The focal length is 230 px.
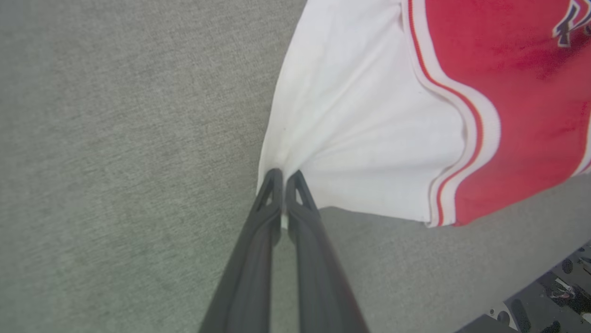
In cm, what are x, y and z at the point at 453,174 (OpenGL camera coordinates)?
(9.6, -0.5, -13.9)

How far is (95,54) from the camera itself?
0.383ft

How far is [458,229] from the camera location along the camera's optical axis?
139mm

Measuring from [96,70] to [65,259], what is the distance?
0.324ft

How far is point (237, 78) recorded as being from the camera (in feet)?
0.400

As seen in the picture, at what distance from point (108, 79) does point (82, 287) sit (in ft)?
0.350

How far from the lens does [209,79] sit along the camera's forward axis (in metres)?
0.121

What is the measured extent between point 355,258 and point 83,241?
0.462ft

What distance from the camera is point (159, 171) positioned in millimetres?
115

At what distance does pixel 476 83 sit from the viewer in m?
0.141

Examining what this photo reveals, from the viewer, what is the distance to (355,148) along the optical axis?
127mm

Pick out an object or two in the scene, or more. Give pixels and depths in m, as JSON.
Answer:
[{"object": "sleeve", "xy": [350, 118], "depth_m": 0.127}]

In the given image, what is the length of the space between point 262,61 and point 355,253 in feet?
0.388

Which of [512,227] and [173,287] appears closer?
[173,287]

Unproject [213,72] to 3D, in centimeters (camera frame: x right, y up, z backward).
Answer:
(-4.4, 5.1, -12.1)

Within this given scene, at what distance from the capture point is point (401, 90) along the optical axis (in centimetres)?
13.5
